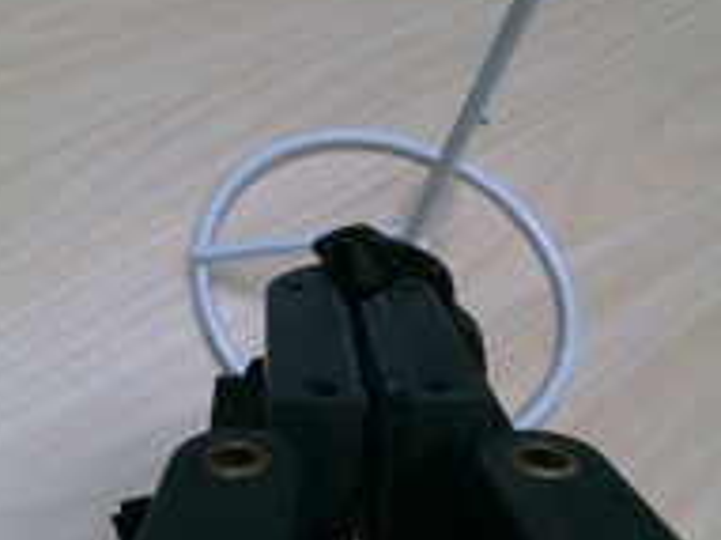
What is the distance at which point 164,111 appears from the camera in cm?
31.5

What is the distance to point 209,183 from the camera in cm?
30.0

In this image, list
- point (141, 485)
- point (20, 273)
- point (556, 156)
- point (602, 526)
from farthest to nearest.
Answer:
point (556, 156), point (20, 273), point (141, 485), point (602, 526)

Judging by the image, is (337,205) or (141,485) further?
(337,205)

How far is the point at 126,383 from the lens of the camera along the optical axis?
24.5 centimetres

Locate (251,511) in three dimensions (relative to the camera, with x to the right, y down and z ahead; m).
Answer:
(-0.009, 0.021, 0.068)

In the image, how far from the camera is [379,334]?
99 mm

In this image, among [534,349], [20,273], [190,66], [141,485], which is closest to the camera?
[141,485]

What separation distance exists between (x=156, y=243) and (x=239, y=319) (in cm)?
4.1

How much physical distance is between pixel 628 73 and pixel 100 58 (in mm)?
240

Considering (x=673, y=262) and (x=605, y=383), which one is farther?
(x=673, y=262)

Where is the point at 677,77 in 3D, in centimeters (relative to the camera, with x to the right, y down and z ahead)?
(14.8, -9.0, 40.9)

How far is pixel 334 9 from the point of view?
37.6 centimetres

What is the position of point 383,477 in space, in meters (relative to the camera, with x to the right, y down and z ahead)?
(0.002, 0.022, 0.086)

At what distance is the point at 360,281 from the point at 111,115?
22.0 cm

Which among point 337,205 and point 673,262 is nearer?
point 337,205

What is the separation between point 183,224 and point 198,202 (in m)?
0.012

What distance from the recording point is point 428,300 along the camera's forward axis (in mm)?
111

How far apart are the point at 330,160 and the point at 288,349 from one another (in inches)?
9.10

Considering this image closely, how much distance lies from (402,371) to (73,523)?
0.164 meters

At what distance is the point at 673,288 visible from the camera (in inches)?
12.90

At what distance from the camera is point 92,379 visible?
9.59 inches

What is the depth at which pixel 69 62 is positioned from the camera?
31.7cm
